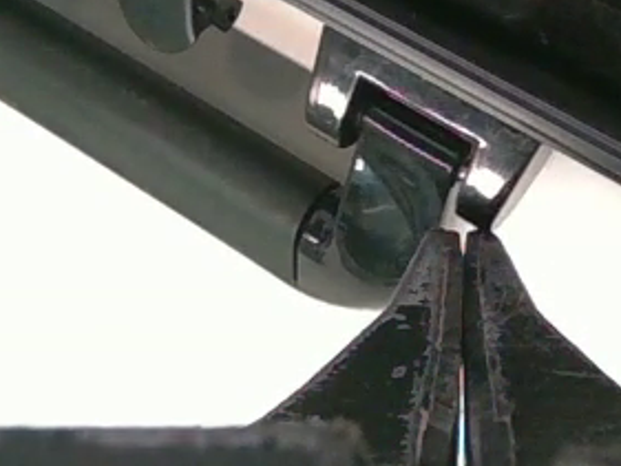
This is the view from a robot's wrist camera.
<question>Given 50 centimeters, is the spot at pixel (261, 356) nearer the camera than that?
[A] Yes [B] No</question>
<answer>[A]</answer>
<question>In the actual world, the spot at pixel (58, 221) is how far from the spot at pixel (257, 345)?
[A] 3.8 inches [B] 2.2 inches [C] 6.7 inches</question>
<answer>[B]</answer>
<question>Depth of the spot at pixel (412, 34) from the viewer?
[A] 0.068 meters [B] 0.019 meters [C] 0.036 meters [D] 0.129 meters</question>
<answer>[D]</answer>
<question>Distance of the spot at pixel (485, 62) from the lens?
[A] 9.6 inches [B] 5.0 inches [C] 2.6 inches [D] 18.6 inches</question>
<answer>[B]</answer>
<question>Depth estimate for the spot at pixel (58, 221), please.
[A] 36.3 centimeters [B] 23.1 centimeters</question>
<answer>[B]</answer>
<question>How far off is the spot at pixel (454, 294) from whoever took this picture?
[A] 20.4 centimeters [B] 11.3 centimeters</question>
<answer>[B]</answer>
